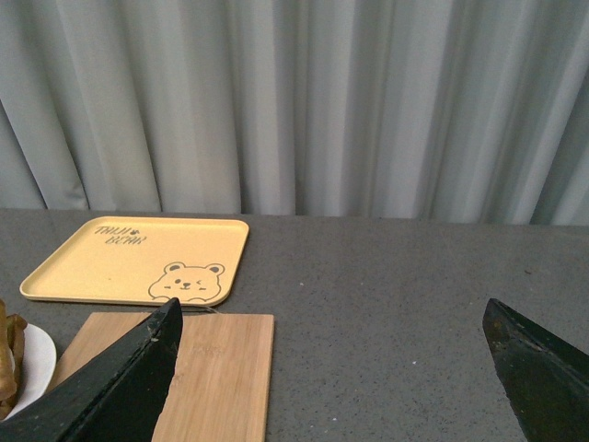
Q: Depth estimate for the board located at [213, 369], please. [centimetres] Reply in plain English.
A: The board located at [213, 369] is at a depth of 39.6 centimetres.
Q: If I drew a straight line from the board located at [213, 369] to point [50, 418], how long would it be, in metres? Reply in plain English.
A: A straight line from the board located at [213, 369] to point [50, 418] would be 0.362 metres long.
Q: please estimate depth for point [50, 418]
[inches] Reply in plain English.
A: The camera is separated from point [50, 418] by 2.4 inches.
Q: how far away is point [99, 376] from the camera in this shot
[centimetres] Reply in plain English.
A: The depth of point [99, 376] is 7.0 centimetres.
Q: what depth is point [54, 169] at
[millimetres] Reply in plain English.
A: Along the camera's viewing axis, point [54, 169] is 684 millimetres out.
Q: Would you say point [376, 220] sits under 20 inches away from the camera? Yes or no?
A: No
